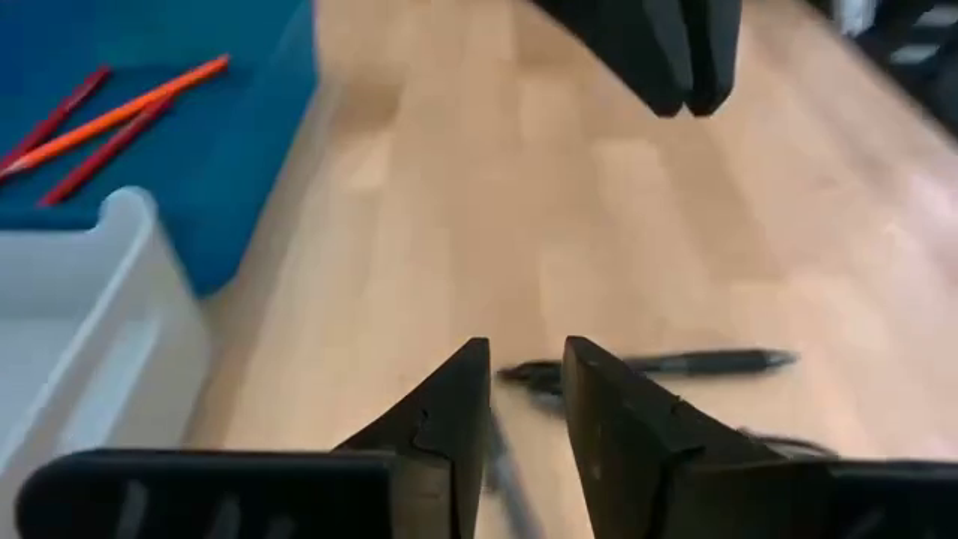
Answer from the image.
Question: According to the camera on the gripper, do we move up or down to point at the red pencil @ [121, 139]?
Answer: Should be up.

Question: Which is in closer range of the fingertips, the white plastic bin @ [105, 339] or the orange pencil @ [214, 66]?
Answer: The white plastic bin is the nearer one.

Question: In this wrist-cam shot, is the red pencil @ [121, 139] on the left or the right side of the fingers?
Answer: Easy: left.

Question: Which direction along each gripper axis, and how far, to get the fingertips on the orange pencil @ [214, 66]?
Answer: Go 22.3 cm to the left, 8.0 cm up and 31.4 cm forward.

